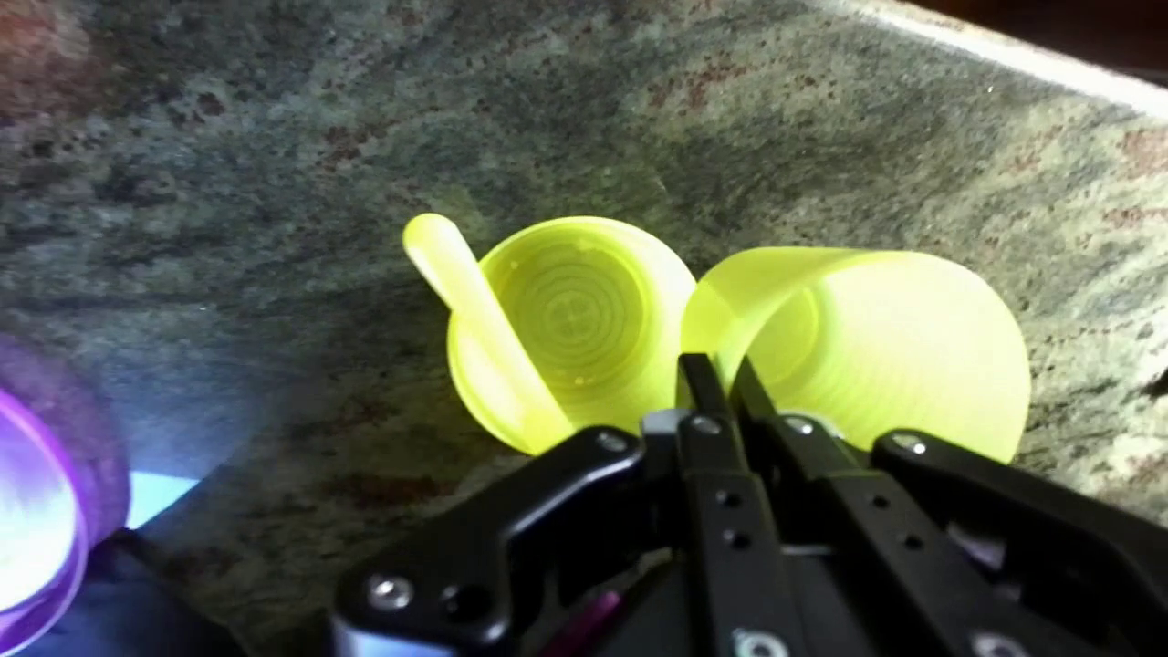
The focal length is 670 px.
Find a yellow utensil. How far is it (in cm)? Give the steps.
Position in the image: (484, 328)
Edges: (417, 217), (541, 434)
Size in the image = sqrt((541 - 417)^2 + (434 - 217)^2) = 250 px
True size ≈ 11.4 cm
Depth = focal length * true size / size in the image = 670 * 11.4 / 250 = 30.6 cm
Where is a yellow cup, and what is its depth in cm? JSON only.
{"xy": [899, 347], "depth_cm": 19.9}
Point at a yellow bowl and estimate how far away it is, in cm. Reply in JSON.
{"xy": [584, 301], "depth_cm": 34.4}
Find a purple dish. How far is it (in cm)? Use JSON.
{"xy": [36, 511], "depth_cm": 34.6}
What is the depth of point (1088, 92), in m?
0.345
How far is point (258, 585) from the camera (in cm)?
38.1
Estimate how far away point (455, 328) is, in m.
0.296
